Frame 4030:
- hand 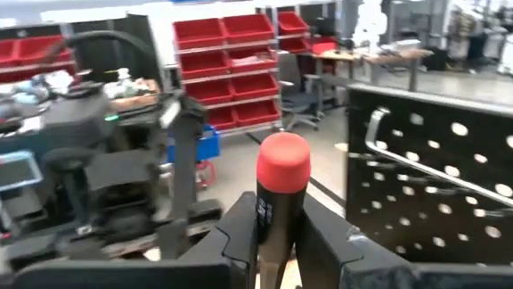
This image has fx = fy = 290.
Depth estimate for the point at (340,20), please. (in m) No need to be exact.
around 4.1 m
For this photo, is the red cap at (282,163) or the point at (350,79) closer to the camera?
the red cap at (282,163)
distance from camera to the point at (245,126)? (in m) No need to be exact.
around 3.6 m
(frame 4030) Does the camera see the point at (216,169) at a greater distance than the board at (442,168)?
yes
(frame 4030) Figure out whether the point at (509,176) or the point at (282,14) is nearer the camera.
the point at (509,176)
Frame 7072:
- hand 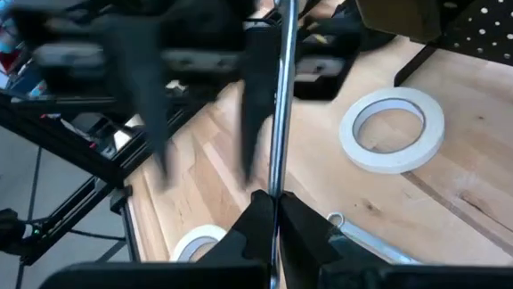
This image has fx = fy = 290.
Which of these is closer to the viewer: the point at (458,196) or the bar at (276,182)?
the bar at (276,182)
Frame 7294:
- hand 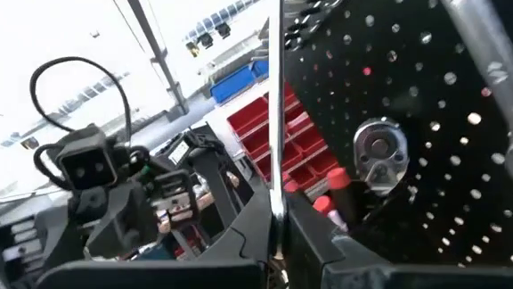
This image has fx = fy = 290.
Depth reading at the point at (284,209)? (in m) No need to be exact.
around 0.1 m
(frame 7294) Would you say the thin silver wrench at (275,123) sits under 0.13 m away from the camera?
yes
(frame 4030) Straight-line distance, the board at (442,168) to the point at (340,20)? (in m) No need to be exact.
around 4.4 m
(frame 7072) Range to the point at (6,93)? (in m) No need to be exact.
around 0.4 m
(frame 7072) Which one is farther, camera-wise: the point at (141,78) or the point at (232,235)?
the point at (141,78)
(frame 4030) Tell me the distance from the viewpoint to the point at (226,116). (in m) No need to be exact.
around 3.5 m
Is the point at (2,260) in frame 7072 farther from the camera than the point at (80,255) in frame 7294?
yes
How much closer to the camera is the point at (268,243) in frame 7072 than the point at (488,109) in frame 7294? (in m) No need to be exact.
0.1 m
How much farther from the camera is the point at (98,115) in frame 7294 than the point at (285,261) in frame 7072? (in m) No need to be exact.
3.5 m
